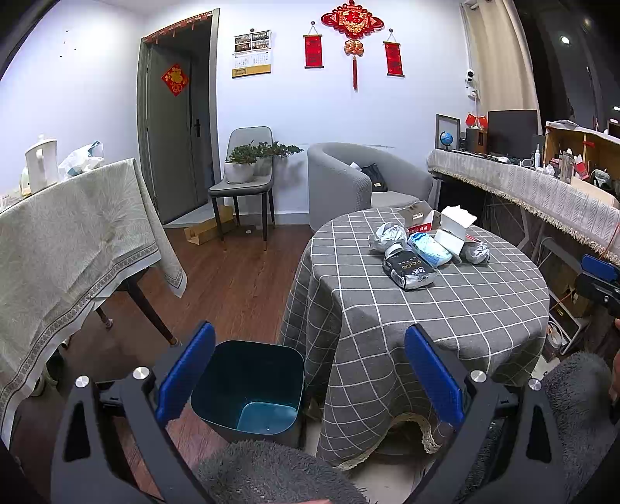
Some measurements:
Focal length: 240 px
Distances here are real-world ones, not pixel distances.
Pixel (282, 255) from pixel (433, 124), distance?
Estimated: 1.60m.

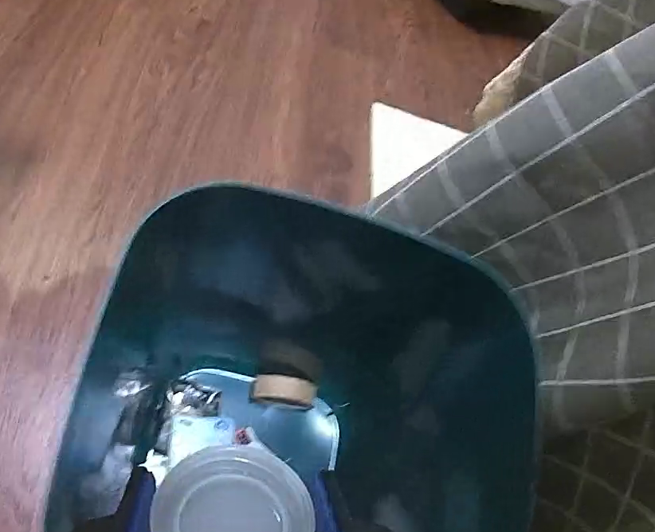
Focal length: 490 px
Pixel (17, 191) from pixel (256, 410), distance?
Estimated: 0.38m.

